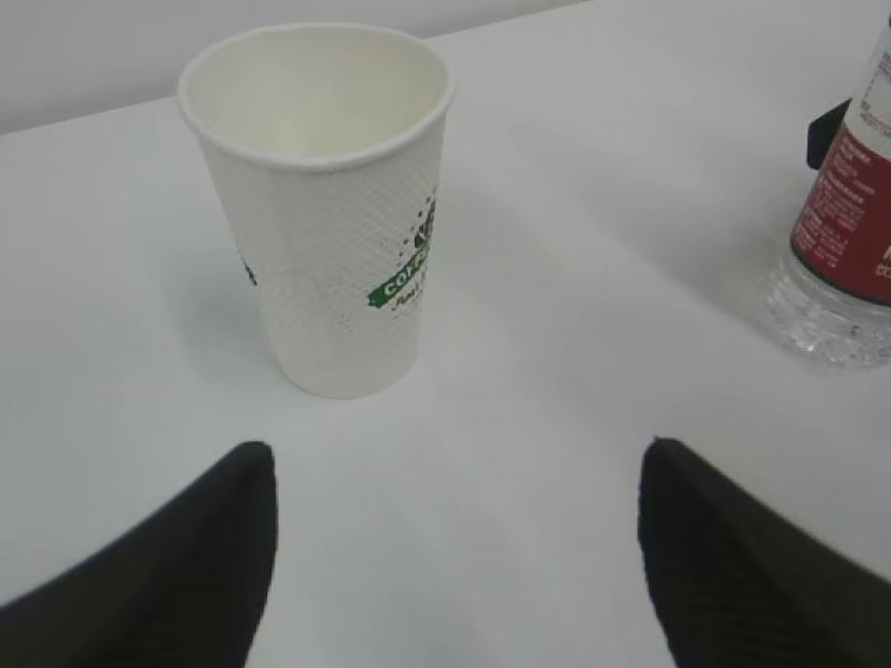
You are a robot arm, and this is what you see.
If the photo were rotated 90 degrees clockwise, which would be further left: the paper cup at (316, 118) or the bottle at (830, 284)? the bottle
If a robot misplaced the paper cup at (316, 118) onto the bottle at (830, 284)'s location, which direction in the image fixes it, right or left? left
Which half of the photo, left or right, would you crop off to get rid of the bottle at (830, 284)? right
